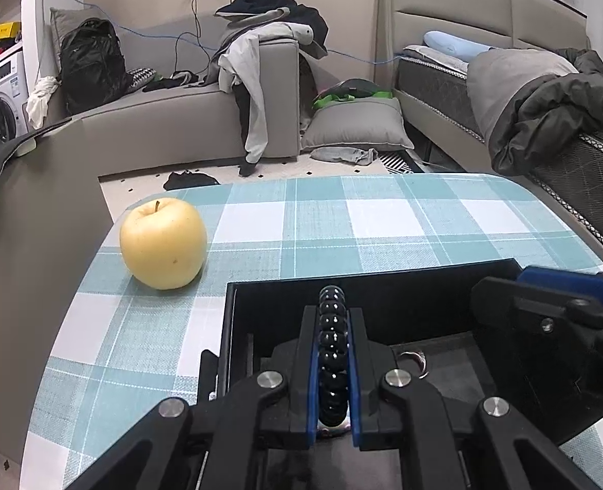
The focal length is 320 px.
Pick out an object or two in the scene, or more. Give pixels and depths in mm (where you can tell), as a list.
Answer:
- teal checked tablecloth [381, 220]: 330 mm
- black bead bracelet [332, 341]
- open black jewelry box [381, 296]: 171 mm
- yellow apple [162, 244]: 216 mm

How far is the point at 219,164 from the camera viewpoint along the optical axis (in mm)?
1286

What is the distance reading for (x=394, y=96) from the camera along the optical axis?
4.978 ft

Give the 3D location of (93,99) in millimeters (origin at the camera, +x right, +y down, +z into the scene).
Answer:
(-946, -636, 1078)

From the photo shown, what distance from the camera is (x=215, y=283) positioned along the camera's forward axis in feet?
0.862

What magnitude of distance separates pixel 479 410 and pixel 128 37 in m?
1.925

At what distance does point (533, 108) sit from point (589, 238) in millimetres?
321

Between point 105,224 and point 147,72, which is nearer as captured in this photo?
point 105,224

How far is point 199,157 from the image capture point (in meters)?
1.234

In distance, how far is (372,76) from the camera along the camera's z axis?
5.372 feet

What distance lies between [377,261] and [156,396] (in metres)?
0.212

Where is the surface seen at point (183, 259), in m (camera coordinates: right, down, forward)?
(-0.090, 0.011, 0.229)

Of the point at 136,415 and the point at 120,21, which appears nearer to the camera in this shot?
the point at 136,415

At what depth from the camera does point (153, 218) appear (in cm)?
22.0

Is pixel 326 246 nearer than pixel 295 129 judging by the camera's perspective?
Yes

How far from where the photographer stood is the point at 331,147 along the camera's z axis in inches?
51.30

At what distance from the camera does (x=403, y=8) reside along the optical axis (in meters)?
1.311

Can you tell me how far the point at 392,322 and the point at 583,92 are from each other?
65.1cm
